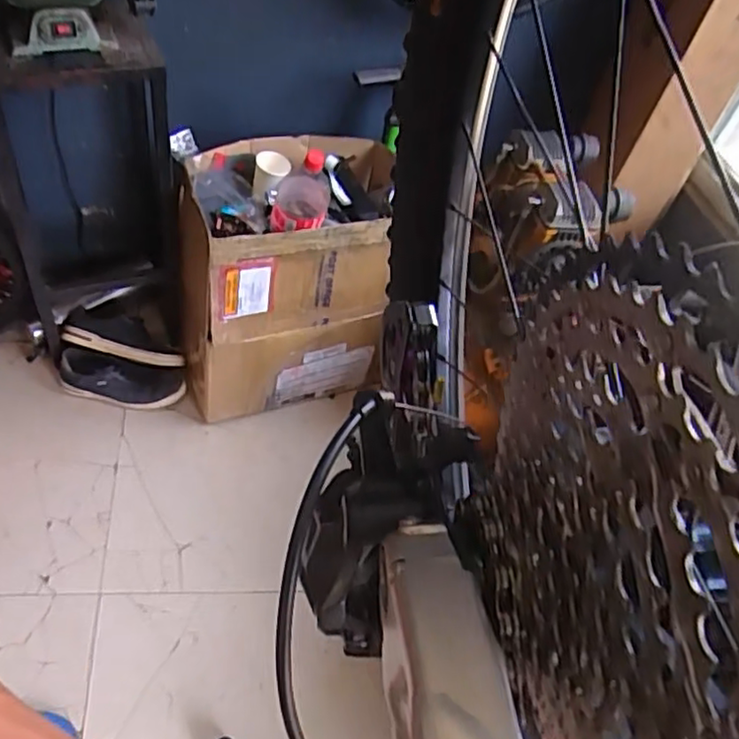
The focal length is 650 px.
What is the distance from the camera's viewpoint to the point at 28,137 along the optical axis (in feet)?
4.18

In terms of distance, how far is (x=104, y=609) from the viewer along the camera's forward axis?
112.0cm

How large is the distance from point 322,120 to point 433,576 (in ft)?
3.91

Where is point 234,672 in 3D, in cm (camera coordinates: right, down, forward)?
(-23.8, 51.0, 110.6)

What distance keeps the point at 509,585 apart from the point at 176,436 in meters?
1.23

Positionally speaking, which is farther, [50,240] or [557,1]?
[50,240]

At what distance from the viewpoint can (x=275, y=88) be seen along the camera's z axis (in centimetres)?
120.1

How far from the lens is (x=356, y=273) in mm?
1175

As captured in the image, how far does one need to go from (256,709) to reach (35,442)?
667 mm

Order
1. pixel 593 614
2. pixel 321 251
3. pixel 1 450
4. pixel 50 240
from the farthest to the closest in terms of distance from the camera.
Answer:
pixel 50 240, pixel 1 450, pixel 321 251, pixel 593 614

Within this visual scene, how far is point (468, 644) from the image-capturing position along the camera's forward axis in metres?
0.17

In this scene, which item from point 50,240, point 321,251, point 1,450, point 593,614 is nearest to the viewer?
point 593,614

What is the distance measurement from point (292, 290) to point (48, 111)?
649 millimetres

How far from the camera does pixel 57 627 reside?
42.55 inches

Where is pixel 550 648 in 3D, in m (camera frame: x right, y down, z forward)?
(0.047, 0.075, 0.191)

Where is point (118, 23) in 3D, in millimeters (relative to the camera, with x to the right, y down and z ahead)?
(-406, -557, 971)

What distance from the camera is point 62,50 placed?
931 mm

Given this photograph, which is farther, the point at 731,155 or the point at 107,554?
the point at 731,155

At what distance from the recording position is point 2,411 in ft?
4.23

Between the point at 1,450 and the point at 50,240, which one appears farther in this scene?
the point at 50,240

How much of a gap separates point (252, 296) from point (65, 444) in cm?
52.2

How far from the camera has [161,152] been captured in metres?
1.15

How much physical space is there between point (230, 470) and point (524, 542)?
1168 mm
